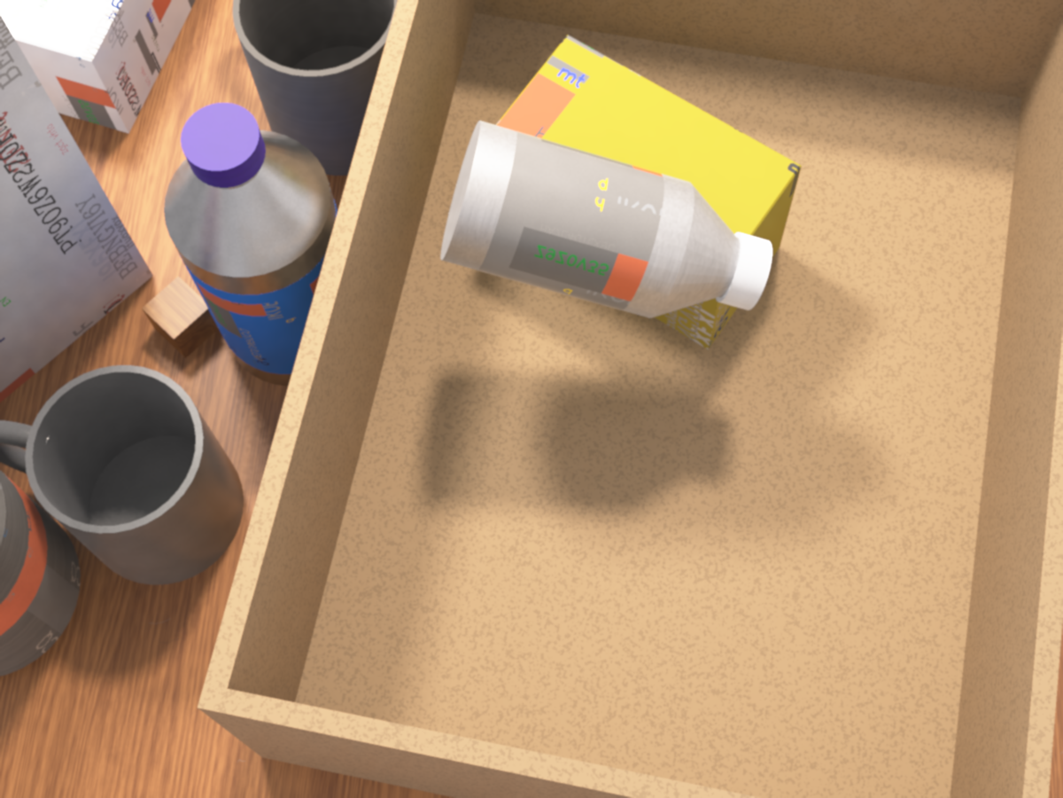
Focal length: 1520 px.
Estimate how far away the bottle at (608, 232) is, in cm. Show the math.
Physical span: about 13.1 cm
Opposite edges: (456, 189), (766, 278)
Span in the image = sqrt((766 - 456)^2 + (278 - 189)^2) = 323 px
Depth = focal length * physical span / span in the image = 1520 * 13.1 / 323 = 61.6 cm
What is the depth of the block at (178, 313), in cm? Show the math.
Physical span: about 3.0 cm
Opposite edges: (159, 293), (203, 341)
Span in the image = sqrt((203 - 159)^2 + (341 - 293)^2) = 65 px
Depth = focal length * physical span / span in the image = 1520 * 3.0 / 65 = 70.2 cm
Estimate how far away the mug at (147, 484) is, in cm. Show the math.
Physical span: about 10.6 cm
Opposite edges: (58, 391), (218, 558)
Span in the image = sqrt((218 - 58)^2 + (558 - 391)^2) = 231 px
Depth = focal length * physical span / span in the image = 1520 * 10.6 / 231 = 69.7 cm
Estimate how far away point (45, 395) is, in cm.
72.2
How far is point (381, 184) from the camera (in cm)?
64.8
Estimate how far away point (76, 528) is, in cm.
61.2
